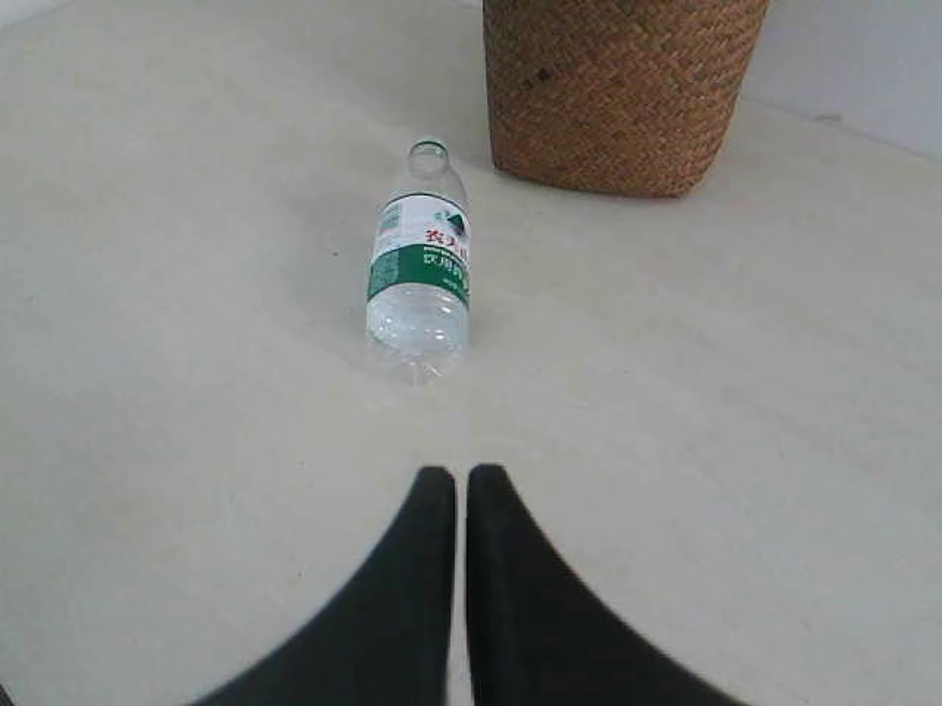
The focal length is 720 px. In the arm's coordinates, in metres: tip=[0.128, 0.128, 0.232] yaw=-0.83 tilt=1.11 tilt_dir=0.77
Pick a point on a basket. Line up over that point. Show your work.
Basket: pixel (618, 90)
Where the gripper would land: below the image
Error right in the image: about 0.096 m
Error up in the image: about 0.394 m
Image right, in the arm's axes = (cos(yaw), sin(yaw)) = (cos(-0.83), sin(-0.83)) = (0.675, -0.738)
Image up, in the arm's axes = (-sin(yaw), cos(yaw)) = (0.738, 0.675)
Move = error right * image right + error up * image up = 0.096 * (0.675, -0.738) + 0.394 * (0.738, 0.675) = (0.356, 0.195) m
New position = tip + move = (0.128, 0.128) + (0.356, 0.195) = (0.484, 0.323) m
Length of the move = sqrt(0.356^2 + 0.195^2) = 0.406 m
Already lined up (within 0.02 m)? 0.406 >= 0.02, so no
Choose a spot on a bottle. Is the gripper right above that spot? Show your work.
Bottle: pixel (420, 261)
Where the gripper would land: below the image
Error right in the image: about -0.034 m
Error up in the image: about 0.252 m
Image right, in the arm's axes = (cos(yaw), sin(yaw)) = (cos(-0.83), sin(-0.83)) = (0.675, -0.738)
Image up, in the arm's axes = (-sin(yaw), cos(yaw)) = (0.738, 0.675)
Move = error right * image right + error up * image up = -0.034 * (0.675, -0.738) + 0.252 * (0.738, 0.675) = (0.163, 0.195) m
New position = tip + move = (0.128, 0.128) + (0.163, 0.195) = (0.291, 0.323) m
Length of the move = sqrt(0.163^2 + 0.195^2) = 0.254 m
Lined up (within 0.02 m)? 0.254 >= 0.02, so no
